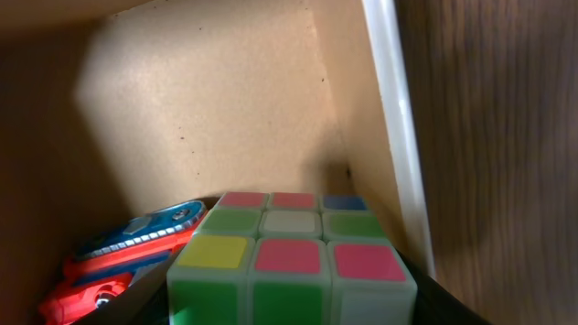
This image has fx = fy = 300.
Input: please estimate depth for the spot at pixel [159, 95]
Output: Looks like 16.5 centimeters.
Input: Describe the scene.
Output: A puzzle cube with coloured squares is held close to the camera, above an open box with a plain, light-brown inside. A red and blue object lies in the box at the lower left. A dark, wood-like surface is visible outside the box on the right.
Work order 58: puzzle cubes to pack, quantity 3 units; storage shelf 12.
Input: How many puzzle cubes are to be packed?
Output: The work order says 3 units are to be packed.
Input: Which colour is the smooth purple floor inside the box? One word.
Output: Tan, not purple.
